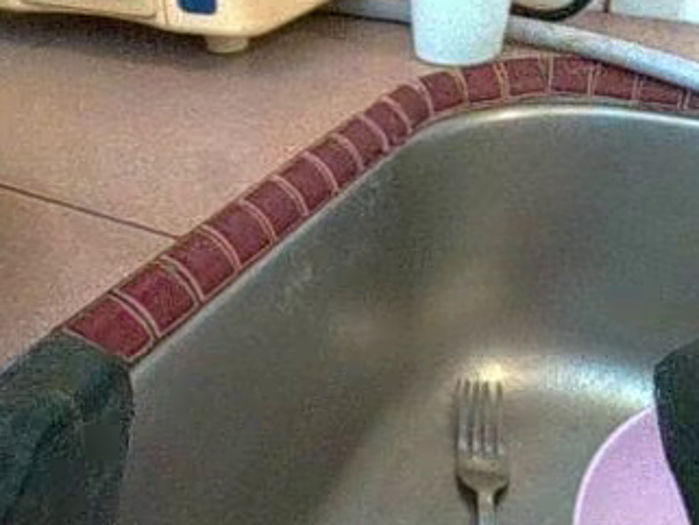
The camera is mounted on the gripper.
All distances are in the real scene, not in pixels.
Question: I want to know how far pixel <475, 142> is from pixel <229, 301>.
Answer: 0.145 m.

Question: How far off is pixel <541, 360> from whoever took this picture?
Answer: 0.382 m.

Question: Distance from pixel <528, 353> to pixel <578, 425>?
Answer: 0.037 m.

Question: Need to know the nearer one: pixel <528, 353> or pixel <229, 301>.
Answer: Pixel <229, 301>.

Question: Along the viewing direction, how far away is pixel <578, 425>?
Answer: 0.371 m.

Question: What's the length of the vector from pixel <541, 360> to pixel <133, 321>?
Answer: 0.213 m.

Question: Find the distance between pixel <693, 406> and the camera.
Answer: 0.094 m.

